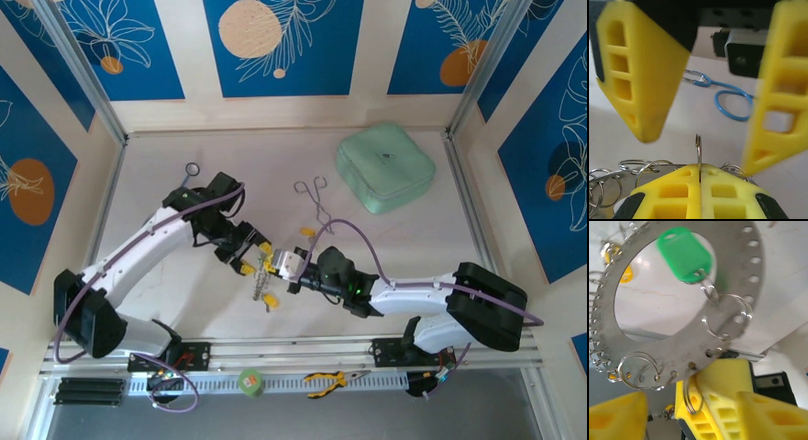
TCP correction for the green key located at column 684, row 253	left by 0 cm; up by 7 cm
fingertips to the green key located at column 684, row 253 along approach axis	4 cm
